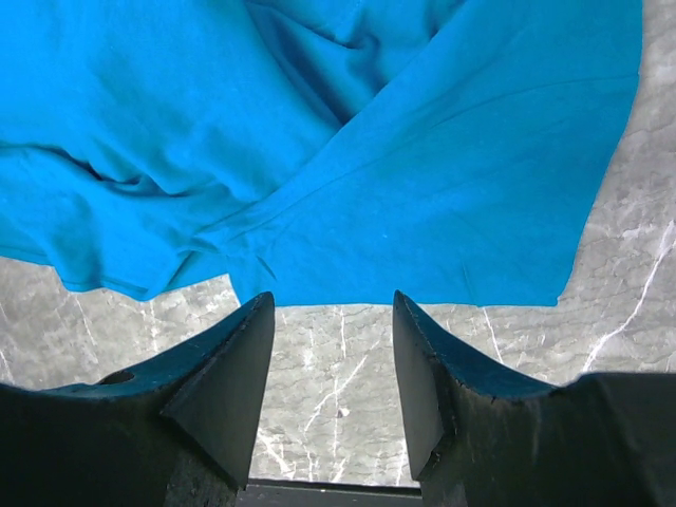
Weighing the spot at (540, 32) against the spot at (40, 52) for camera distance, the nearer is the spot at (540, 32).
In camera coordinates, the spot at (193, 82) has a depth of 19.8cm.
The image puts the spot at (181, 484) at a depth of 7.1cm.
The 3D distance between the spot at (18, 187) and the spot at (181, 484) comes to 31.1cm.
